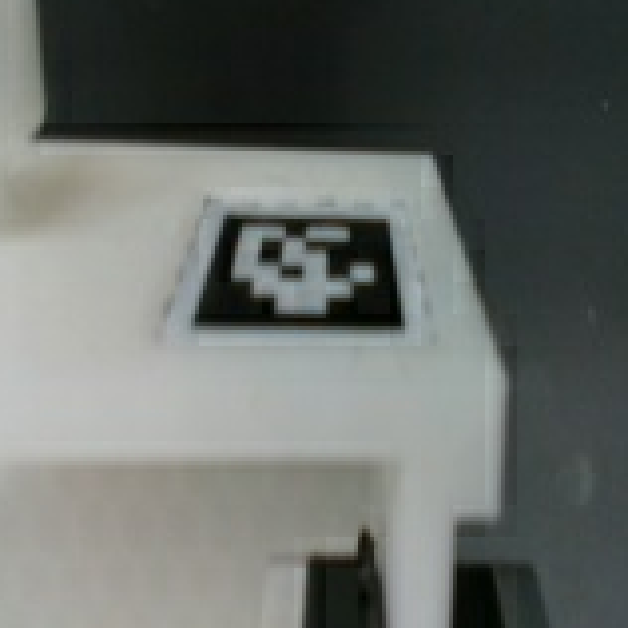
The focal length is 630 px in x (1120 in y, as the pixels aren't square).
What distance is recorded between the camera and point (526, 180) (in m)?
0.140

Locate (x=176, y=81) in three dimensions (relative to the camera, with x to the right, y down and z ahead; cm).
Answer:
(-3.1, -3.0, 14.4)

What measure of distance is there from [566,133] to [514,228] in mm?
16

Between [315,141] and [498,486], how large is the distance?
0.067 m

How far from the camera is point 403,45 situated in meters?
0.137

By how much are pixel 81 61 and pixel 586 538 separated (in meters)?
0.138

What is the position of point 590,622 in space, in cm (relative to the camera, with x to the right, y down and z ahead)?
(7.3, 4.6, 16.2)

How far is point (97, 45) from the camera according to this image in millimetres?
144

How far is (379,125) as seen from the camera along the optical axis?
0.141 m

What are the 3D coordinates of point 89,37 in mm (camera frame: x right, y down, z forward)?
(-50, -35, 144)

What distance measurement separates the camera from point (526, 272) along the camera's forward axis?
0.473ft

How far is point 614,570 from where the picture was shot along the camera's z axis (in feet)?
0.519

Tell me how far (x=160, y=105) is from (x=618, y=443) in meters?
0.119

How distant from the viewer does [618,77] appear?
0.133 metres

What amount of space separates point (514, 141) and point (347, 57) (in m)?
0.039

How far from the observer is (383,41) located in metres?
0.137

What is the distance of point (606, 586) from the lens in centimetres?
15.9

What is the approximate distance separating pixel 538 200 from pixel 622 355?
0.101 ft
